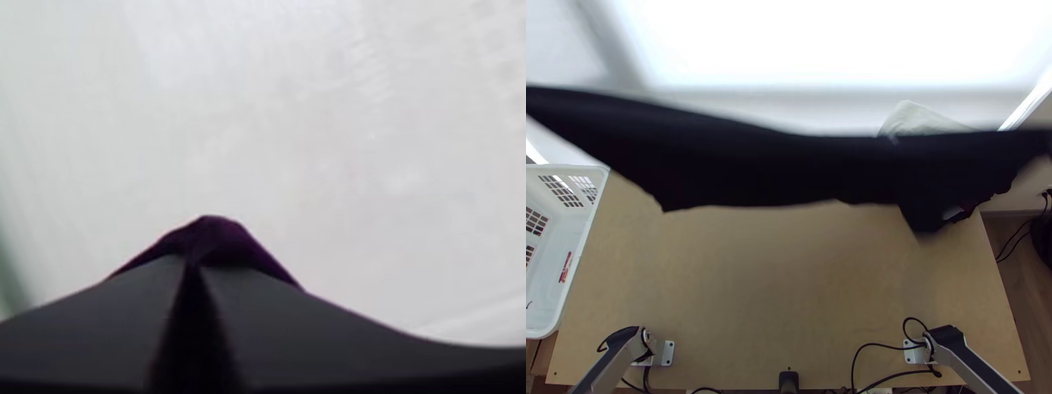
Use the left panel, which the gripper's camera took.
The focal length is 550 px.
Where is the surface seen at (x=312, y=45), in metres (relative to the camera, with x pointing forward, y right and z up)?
(0.665, 0.064, 0.185)

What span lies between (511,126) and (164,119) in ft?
1.503

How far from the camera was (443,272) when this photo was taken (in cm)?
71.6

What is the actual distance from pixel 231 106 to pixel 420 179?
10.38 inches

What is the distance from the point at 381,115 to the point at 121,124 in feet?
1.185

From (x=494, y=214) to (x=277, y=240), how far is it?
294 millimetres

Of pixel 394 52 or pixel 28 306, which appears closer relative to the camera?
pixel 394 52

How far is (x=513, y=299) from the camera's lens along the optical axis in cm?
70.2

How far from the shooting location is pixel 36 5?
2.426ft

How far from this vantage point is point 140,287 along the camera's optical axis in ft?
0.254

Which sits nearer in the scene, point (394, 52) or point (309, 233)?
point (394, 52)

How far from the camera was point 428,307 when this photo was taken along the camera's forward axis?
0.735 meters

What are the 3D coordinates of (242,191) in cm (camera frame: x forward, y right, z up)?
(74.9, -2.8, 0.6)

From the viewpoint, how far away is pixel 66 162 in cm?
81.1

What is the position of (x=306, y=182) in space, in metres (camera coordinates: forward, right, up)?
(0.723, 0.057, 0.018)

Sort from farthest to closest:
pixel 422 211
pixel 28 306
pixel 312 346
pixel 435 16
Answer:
1. pixel 28 306
2. pixel 422 211
3. pixel 435 16
4. pixel 312 346

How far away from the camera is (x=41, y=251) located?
2.887 feet

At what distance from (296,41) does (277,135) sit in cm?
12.5

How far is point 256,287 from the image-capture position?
0.081 metres

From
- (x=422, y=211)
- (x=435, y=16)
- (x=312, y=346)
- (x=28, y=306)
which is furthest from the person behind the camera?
(x=28, y=306)

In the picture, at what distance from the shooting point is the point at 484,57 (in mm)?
618

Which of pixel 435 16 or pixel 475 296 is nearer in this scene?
pixel 435 16

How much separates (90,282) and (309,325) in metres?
0.862
